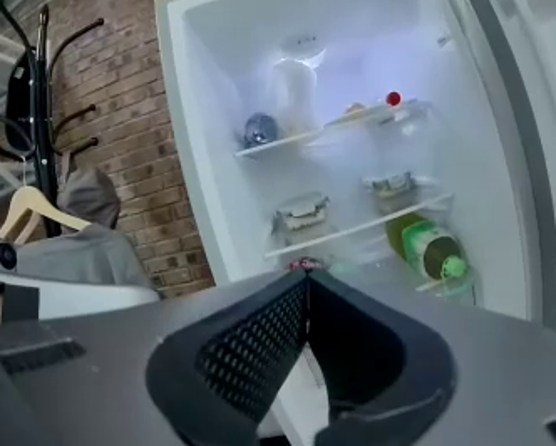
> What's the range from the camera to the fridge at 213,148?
35.0 centimetres
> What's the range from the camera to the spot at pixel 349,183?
72.0 centimetres
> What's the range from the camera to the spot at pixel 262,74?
55.5 centimetres
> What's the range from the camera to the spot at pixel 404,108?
47.9 centimetres
